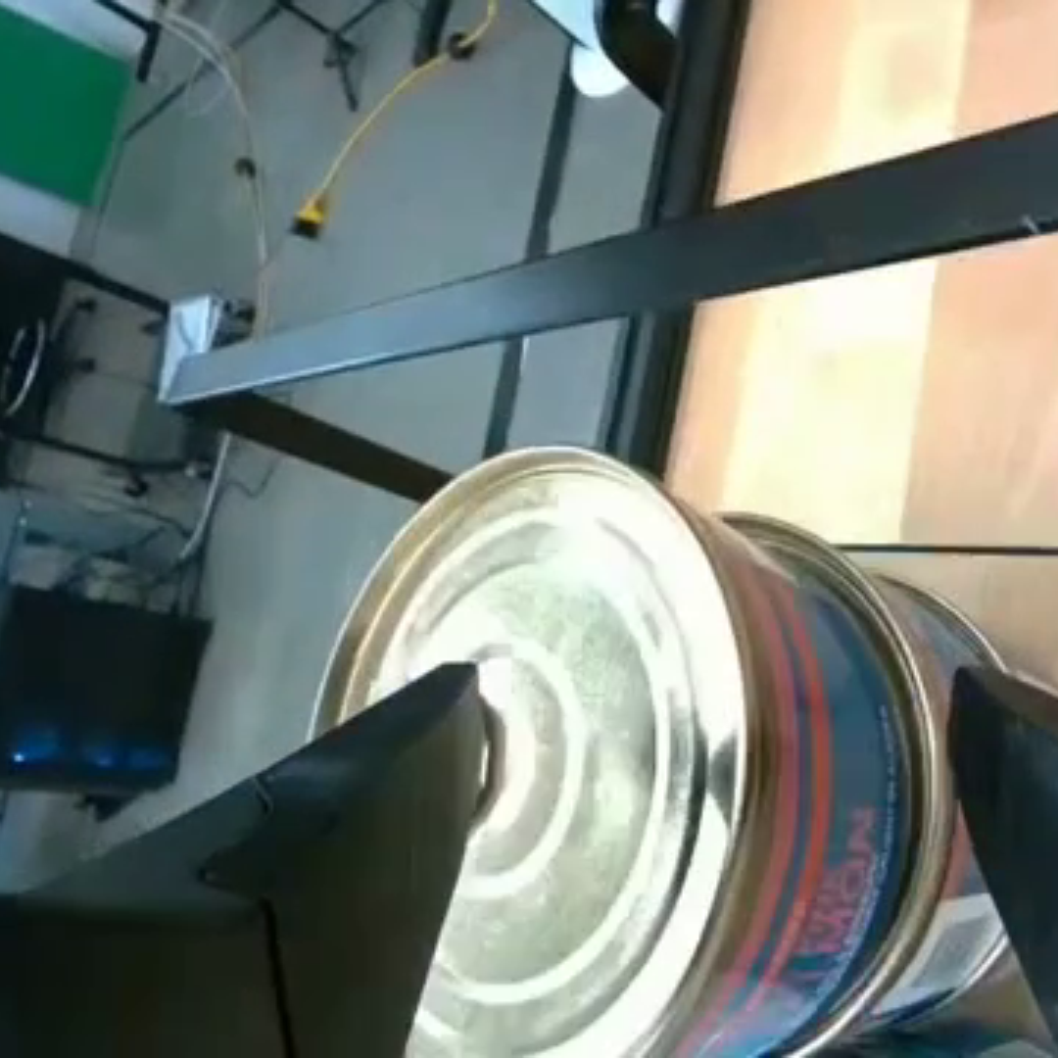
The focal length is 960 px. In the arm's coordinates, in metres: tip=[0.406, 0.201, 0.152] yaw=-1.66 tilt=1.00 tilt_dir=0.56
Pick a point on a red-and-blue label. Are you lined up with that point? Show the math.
Red-and-blue label: pixel (844, 792)
Going straight down, the gripper lands at: (725, 704)
Gap right in the picture ≈ 0.008 m
Gap up in the picture ≈ -0.009 m
Picture right, in the arm's axes = (cos(yaw), sin(yaw)) = (cos(-1.66), sin(-1.66)) = (-0.089, -0.996)
Picture up, in the arm's axes = (-sin(yaw), cos(yaw)) = (0.996, -0.089)
Move = gap right × picture right + gap up × picture up = 0.008 × (-0.089, -0.996) + (-0.009) × (0.996, -0.089) = (-0.010, -0.007) m
Goal = tip + move = (0.406, 0.201) + (-0.010, -0.007) = (0.396, 0.194) m
Length of the move = √((-0.010)² + (-0.007)²) = 0.012 m
Lined up (within 0.02 m)? 0.012 < 0.02, so yes
